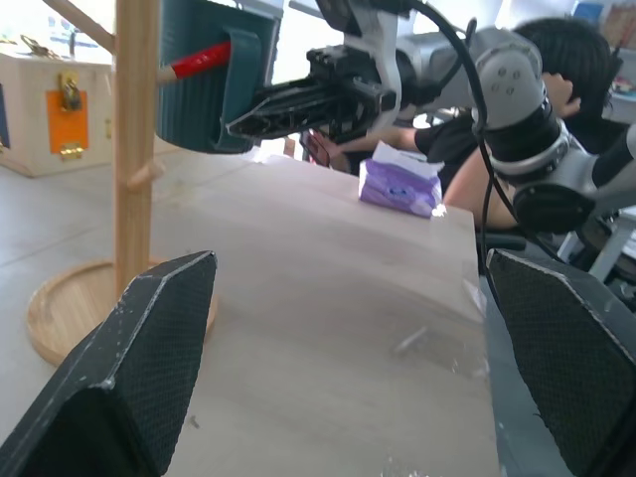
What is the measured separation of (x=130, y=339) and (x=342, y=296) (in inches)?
12.26

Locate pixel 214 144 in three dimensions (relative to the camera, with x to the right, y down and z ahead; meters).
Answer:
(-0.067, -0.062, 0.248)

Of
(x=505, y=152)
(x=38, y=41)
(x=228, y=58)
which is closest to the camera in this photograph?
(x=228, y=58)

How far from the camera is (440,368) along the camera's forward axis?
0.31 m

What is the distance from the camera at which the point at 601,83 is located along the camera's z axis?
82.0 centimetres

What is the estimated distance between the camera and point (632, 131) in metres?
0.31

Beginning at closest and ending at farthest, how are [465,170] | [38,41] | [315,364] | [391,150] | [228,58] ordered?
[228,58], [315,364], [38,41], [391,150], [465,170]

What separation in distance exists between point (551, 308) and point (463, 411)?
230mm

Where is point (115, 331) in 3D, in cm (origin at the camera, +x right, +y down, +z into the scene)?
(-3.3, 1.5, 6.2)

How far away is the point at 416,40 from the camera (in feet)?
0.97

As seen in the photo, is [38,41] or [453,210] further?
[453,210]

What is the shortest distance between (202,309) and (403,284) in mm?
342

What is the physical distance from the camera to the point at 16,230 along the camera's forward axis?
1.118 feet

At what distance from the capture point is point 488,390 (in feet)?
0.97

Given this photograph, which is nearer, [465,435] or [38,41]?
[465,435]

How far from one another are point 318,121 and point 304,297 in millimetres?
157

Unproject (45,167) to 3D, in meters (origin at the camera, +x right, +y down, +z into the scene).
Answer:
(-0.308, -0.083, 0.431)

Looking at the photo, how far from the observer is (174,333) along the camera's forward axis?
0.07m

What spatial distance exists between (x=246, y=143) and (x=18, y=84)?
0.944 ft

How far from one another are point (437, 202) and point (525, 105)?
316 mm

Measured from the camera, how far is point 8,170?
43.2cm

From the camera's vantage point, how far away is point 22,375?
22.0 centimetres
